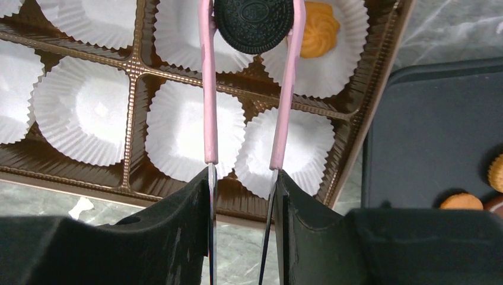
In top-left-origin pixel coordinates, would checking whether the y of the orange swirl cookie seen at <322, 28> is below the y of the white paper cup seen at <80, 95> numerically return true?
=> yes
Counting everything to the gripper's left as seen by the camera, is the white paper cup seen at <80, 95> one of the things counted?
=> yes
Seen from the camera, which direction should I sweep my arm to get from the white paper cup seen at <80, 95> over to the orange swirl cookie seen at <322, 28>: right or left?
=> right
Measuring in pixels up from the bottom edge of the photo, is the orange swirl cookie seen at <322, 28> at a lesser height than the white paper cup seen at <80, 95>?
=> no
